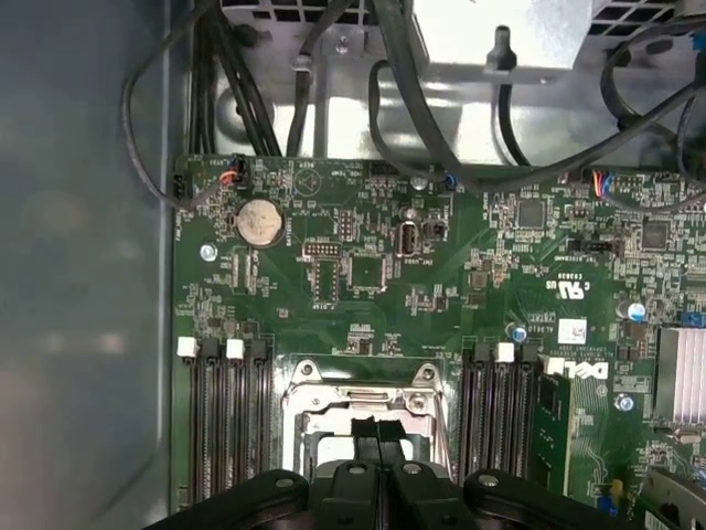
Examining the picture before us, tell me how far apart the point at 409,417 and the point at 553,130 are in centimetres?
15.4

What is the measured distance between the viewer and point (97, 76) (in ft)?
0.467

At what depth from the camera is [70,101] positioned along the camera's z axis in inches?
5.09

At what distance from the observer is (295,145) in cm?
21.0

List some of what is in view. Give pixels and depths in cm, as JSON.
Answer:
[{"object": "green motherboard", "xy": [331, 314], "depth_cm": 20.2}]

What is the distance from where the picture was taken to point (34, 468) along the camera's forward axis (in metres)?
0.119

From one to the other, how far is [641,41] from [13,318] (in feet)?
0.903

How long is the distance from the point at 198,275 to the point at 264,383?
2.30 inches

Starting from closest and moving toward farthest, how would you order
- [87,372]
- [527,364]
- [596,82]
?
[87,372] < [527,364] < [596,82]

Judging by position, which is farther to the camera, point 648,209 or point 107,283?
point 648,209

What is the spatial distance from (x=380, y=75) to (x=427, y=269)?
9.7 centimetres

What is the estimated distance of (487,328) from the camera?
20.3 cm

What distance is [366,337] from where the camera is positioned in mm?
203

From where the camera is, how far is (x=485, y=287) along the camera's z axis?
0.664 ft

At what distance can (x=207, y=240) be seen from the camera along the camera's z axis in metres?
0.200

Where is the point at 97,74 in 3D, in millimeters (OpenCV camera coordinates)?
(-84, -65, 142)

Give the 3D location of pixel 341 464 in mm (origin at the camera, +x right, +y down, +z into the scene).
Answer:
(-3, 53, 119)

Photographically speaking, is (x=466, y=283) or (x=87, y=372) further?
(x=466, y=283)
